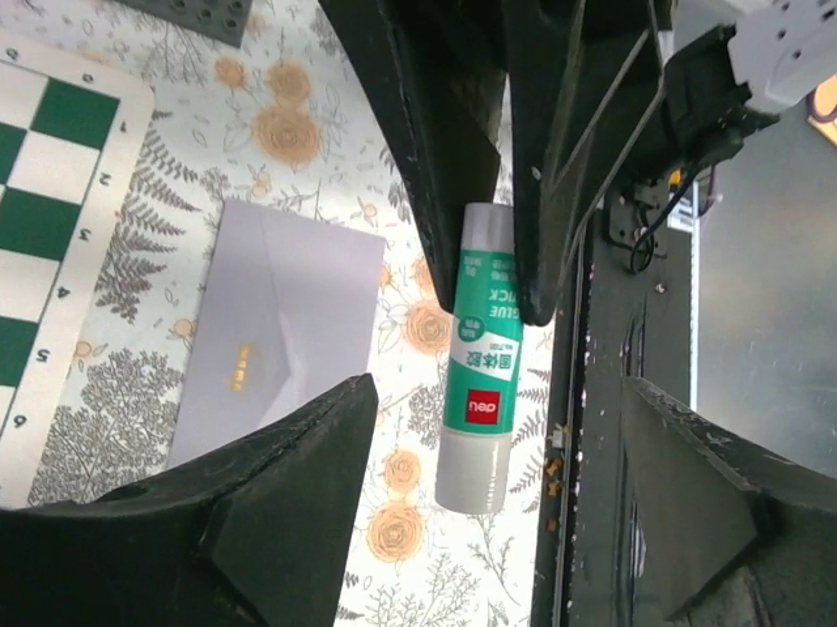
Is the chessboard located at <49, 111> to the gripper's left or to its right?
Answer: Left.
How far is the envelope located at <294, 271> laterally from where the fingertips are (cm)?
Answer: Left by 14.1 cm.
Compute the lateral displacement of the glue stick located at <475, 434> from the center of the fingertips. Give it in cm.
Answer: Left by 0.5 cm.
